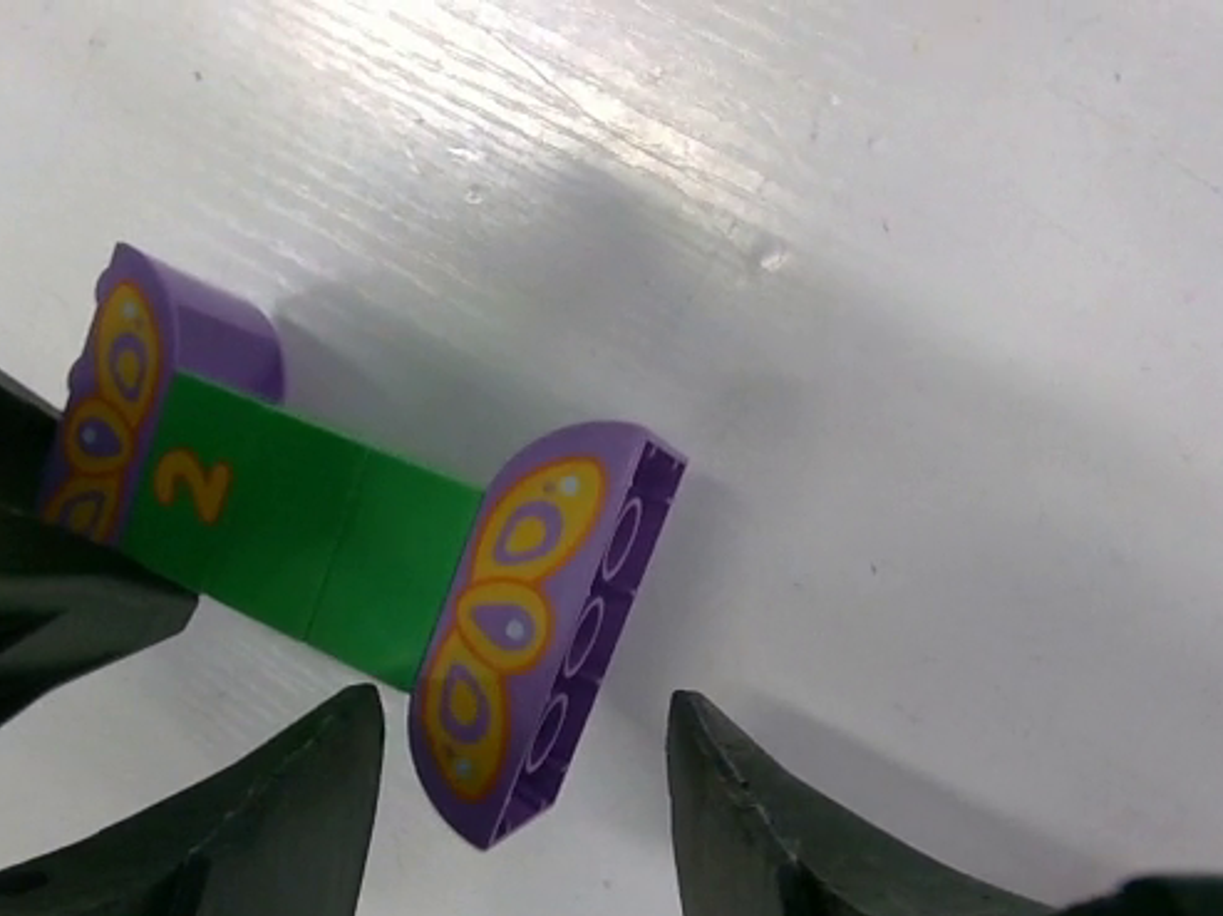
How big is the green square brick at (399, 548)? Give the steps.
True size ≈ 3.1 cm
Endpoints: (356, 667), (428, 471)
Apparent size = √((428 − 356)² + (667 − 471)²) = 209 px
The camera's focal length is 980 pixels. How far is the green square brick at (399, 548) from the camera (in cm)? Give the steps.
Depth = focal length × true size ÷ apparent size = 980 × 3.1 ÷ 209 = 14.5 cm
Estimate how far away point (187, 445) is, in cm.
15.2
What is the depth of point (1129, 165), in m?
0.154
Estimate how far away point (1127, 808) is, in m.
0.172
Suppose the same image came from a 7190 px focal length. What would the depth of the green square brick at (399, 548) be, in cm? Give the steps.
Depth = focal length × true size ÷ apparent size = 7190 × 3.1 ÷ 209 = 106.6 cm
